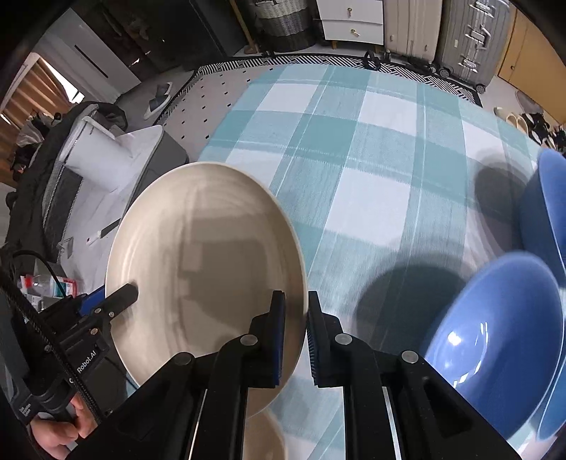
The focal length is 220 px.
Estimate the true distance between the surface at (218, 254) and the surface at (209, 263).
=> 1.0 cm
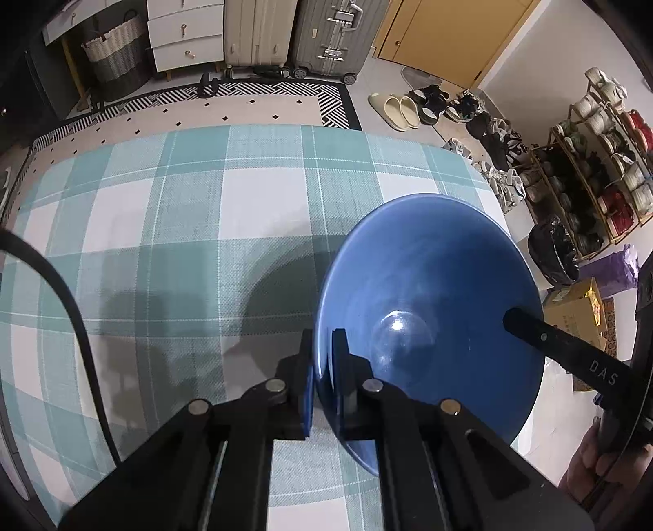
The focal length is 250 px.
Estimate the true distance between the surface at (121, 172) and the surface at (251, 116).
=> 79.1 cm
